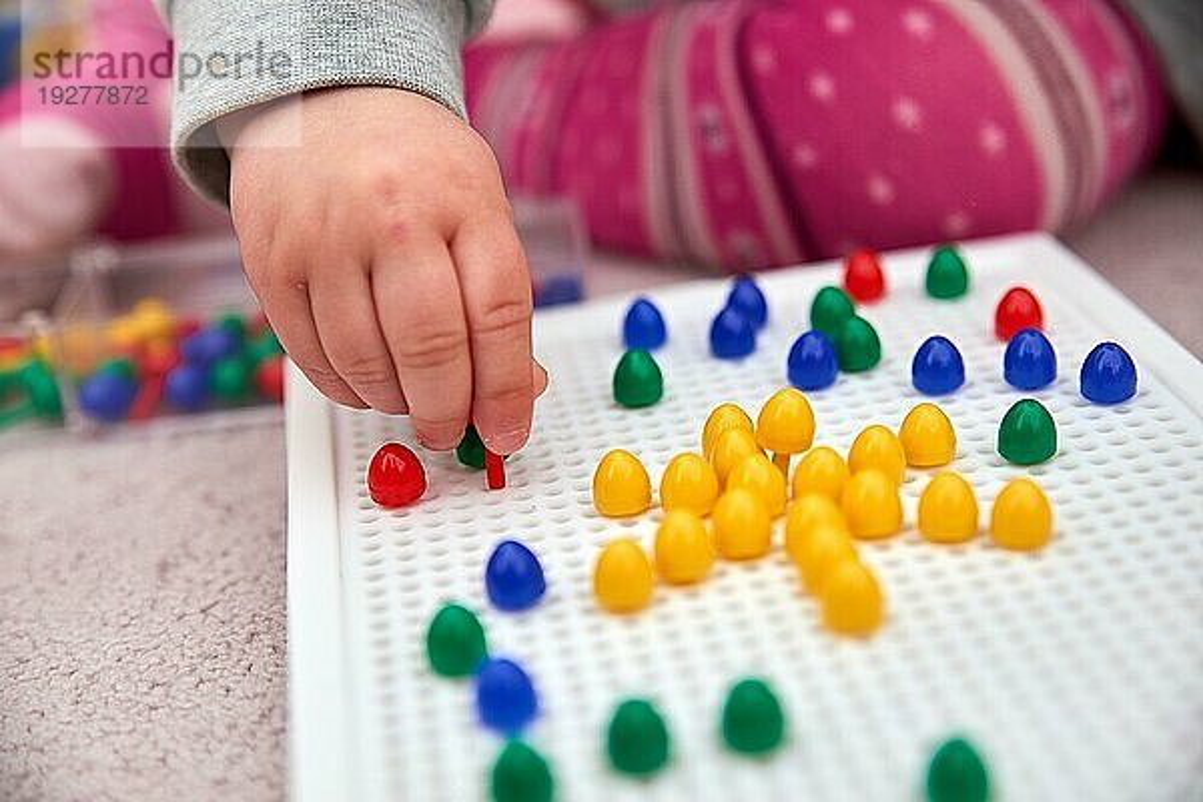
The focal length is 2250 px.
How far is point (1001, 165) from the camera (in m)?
0.579
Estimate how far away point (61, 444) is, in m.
0.576
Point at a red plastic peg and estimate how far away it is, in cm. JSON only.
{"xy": [153, 379], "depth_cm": 60.6}
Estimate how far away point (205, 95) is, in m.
0.468
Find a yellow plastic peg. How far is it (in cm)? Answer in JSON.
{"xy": [784, 426], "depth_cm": 45.5}
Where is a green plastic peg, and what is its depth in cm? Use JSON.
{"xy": [636, 738], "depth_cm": 37.2}
